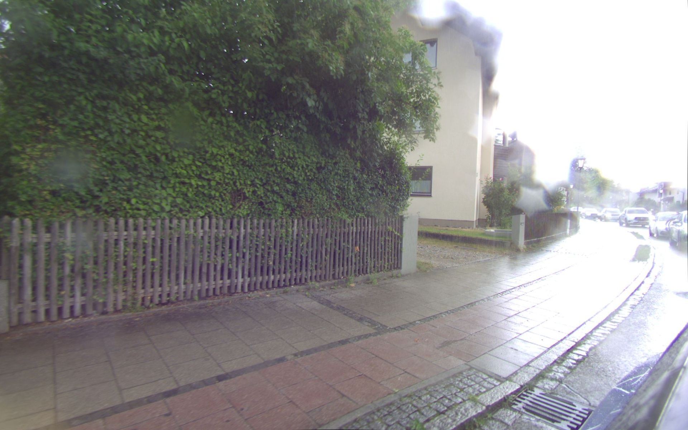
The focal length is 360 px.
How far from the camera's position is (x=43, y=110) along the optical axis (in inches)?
139

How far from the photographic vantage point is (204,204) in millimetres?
4569

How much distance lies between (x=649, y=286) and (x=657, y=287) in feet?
0.40

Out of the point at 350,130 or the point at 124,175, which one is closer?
the point at 124,175

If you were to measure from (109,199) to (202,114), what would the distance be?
1439mm

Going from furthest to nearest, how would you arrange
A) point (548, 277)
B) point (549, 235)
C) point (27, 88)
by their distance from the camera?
point (549, 235)
point (548, 277)
point (27, 88)

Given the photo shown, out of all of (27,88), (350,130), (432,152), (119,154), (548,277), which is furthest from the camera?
(432,152)

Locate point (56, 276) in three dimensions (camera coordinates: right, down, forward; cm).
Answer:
(-281, 62, 353)

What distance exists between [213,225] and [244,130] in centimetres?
130

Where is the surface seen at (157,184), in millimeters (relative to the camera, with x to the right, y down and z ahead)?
(-2152, -304, 4198)

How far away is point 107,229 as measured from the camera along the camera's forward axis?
3842mm

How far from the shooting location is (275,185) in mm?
5102

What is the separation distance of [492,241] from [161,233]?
10527 millimetres

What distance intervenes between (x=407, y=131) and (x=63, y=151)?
5250mm

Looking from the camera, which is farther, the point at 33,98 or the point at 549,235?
the point at 549,235

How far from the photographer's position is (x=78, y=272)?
3.64 meters

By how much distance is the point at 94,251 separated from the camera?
3752mm

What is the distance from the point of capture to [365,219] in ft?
22.6

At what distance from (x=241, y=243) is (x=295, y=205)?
1.05 m

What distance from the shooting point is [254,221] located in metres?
4.89

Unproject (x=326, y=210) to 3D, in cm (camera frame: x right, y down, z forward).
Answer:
(-21, 0, 593)

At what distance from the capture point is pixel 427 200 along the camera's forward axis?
1699 centimetres

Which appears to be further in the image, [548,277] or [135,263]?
[548,277]
